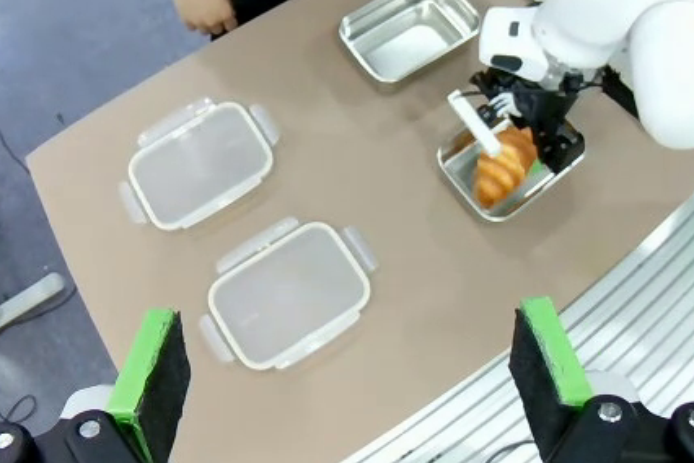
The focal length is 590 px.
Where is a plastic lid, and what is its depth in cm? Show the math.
Pixel: (214, 155)
Endpoints: (141, 203), (259, 129)
Size in pixels = √((259 − 141)² + (203 − 129)²) = 139 px
Real size ≈ 19.1 cm
Depth = focal length × real size ÷ size in pixels = 590 × 19.1 ÷ 139 = 81.1 cm
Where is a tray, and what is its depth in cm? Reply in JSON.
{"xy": [395, 36], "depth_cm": 87.3}
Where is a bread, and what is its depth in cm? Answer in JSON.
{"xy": [500, 175], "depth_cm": 72.6}
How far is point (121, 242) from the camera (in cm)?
75.5
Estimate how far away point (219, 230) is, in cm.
76.1
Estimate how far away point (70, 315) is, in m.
1.55
